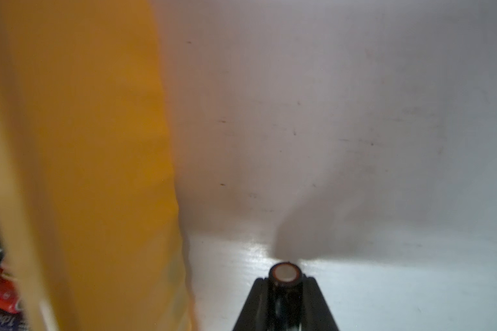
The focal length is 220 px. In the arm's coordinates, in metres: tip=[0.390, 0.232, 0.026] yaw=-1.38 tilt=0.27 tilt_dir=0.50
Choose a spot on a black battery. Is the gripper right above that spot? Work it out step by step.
Black battery: at (284, 274)
Going straight down, the gripper lands at: (281, 289)
Error right in the picture ≈ 0.003 m
Error up in the picture ≈ 0.014 m
Picture right, in the arm's axes = (cos(yaw), sin(yaw)) = (cos(-1.38), sin(-1.38)) = (0.190, -0.982)
Picture up, in the arm's axes = (-sin(yaw), cos(yaw)) = (0.982, 0.190)
Move = error right × picture right + error up × picture up = 0.003 × (0.190, -0.982) + 0.014 × (0.982, 0.190) = (0.014, 0.000) m
Goal = tip + move = (0.390, 0.232) + (0.014, 0.000) = (0.404, 0.232) m
Length of the move = √(0.014² + 0.000²) = 0.014 m
Lined up (within 0.02 m)? 0.014 < 0.02, so yes
